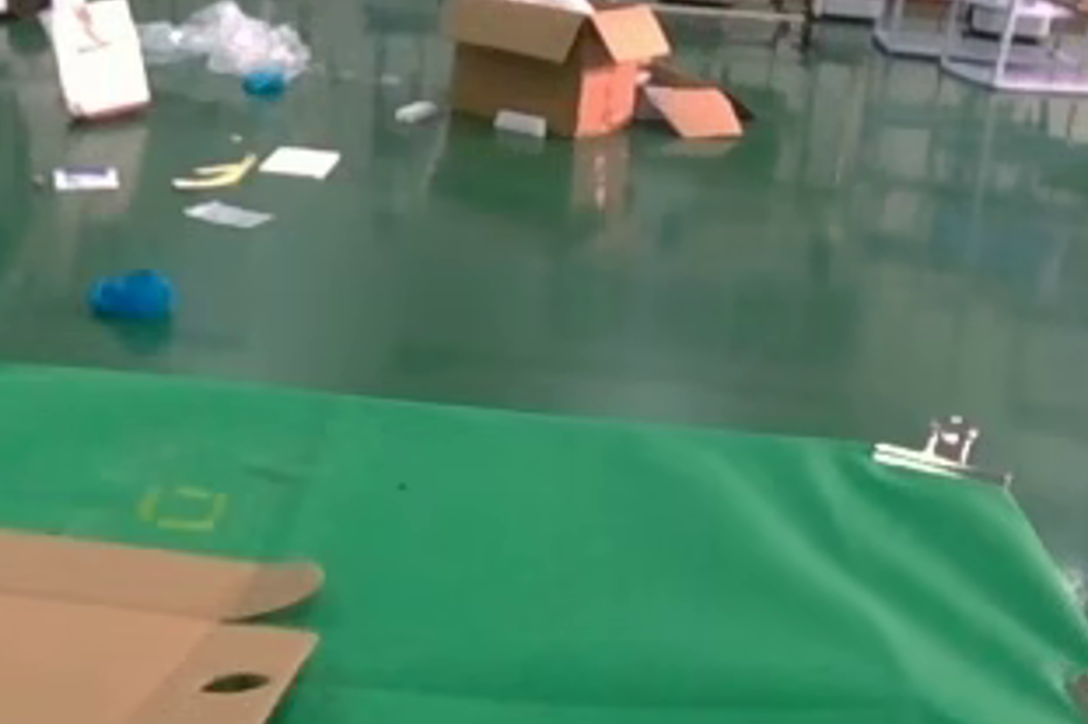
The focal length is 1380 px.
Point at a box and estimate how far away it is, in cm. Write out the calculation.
Location: (557, 68)
Edge pixels: (456, 56), (637, 76)
Span in pixels = √((637 - 456)² + (76 - 56)²) = 182 px
True span ≈ 58.3 cm
Depth = focal length · true span / span in pixels = 1380 · 58.3 / 182 = 442.1 cm
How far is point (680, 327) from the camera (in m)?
3.04
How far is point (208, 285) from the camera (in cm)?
299.5
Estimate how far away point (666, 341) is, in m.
2.96
